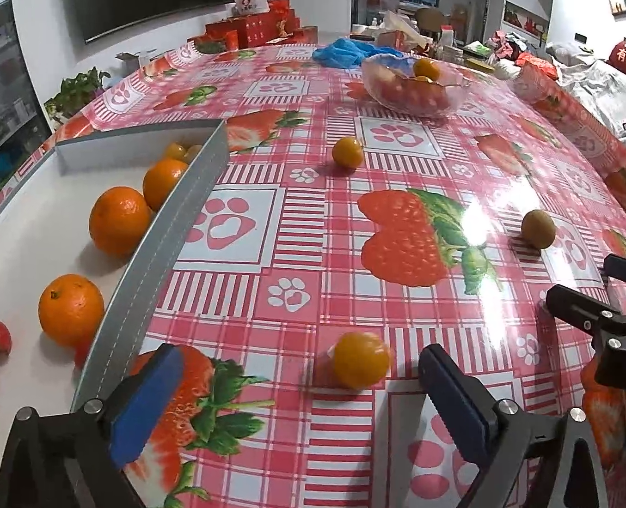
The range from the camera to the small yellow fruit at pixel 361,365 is ninety-eight millimetres.
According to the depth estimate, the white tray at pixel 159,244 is one hundred twenty-four millimetres from the camera.
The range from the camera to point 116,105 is three hundred three millimetres.
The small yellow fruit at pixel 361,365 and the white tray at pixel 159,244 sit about one hundred six millimetres from each other.
